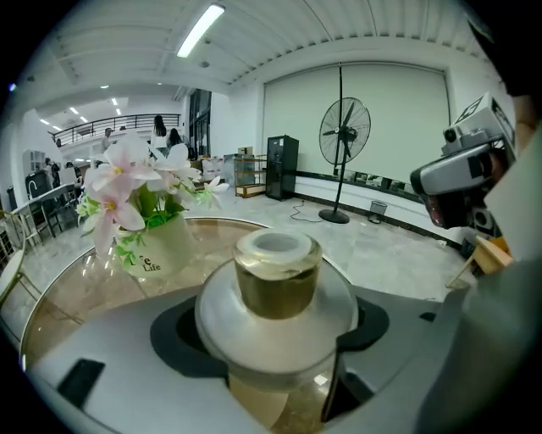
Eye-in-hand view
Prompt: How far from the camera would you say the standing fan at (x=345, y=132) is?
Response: roughly 116.8 centimeters

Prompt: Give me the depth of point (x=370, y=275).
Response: roughly 71.4 centimeters

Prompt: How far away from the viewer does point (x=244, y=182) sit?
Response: roughly 271.1 centimeters

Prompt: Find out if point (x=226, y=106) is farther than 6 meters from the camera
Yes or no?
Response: no

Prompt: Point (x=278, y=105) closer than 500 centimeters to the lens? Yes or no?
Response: yes

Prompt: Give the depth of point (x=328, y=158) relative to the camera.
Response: roughly 148.4 centimeters

